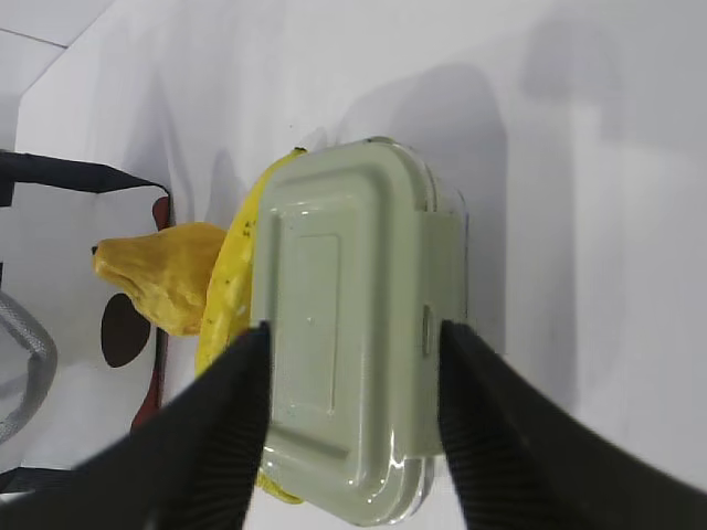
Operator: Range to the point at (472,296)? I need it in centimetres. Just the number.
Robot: 24.3
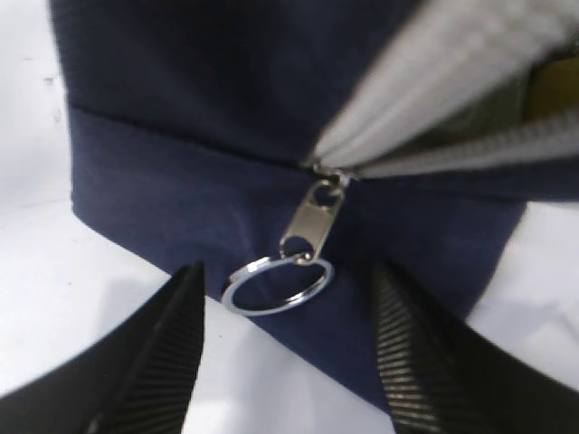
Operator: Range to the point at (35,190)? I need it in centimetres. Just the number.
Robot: 17.2
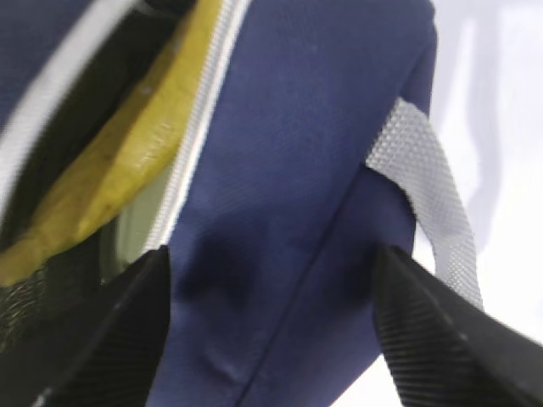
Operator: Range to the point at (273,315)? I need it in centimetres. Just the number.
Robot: 11.6
